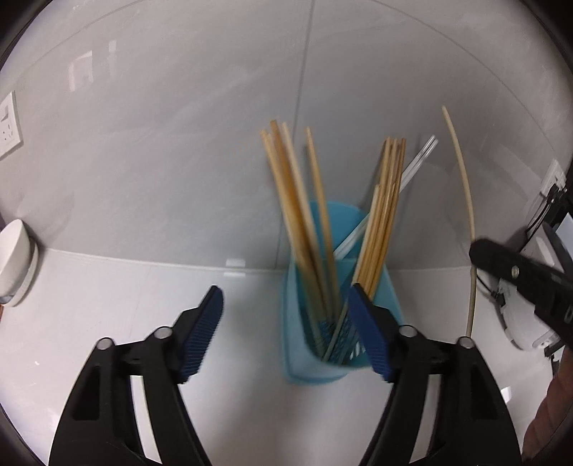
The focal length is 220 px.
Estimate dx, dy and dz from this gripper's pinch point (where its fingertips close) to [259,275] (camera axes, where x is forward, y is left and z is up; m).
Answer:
(0.151, 0.032, -0.016)

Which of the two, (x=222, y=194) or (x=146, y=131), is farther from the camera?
(x=222, y=194)

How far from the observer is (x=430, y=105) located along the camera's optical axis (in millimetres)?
126

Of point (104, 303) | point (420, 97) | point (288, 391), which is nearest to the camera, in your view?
point (420, 97)

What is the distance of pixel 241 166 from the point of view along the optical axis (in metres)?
0.171

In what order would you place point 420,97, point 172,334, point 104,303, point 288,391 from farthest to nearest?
point 104,303
point 288,391
point 420,97
point 172,334

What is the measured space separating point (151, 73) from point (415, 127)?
0.212 m

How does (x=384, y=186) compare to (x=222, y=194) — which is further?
(x=222, y=194)

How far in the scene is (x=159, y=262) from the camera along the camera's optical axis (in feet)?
0.845

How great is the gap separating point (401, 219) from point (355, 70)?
161 millimetres

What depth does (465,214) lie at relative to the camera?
21.1 centimetres

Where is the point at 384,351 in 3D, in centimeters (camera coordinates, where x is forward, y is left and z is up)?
(6.3, -3.5, -4.0)

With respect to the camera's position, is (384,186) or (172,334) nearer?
(172,334)

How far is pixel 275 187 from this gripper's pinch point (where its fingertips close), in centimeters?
9.5

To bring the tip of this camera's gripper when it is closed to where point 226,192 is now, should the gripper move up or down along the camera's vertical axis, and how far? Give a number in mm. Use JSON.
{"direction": "up", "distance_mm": 74}

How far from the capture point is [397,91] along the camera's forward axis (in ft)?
0.403

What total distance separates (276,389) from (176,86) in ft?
0.934

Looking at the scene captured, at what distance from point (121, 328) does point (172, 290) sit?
0.299 ft

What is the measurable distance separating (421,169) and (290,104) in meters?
0.133

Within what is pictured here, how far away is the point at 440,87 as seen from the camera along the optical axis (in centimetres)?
11.3

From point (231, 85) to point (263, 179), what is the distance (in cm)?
8.2

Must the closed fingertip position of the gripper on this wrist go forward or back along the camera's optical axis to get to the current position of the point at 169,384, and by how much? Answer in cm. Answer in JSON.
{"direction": "back", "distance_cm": 8.6}

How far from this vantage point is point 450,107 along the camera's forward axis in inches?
4.89

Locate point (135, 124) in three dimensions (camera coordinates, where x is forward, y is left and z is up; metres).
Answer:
(0.132, 0.122, 0.091)

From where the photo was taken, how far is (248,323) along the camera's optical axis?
0.783 feet

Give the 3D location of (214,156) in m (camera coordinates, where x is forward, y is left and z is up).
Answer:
(0.162, 0.057, 0.064)

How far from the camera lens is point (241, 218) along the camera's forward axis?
21.0cm
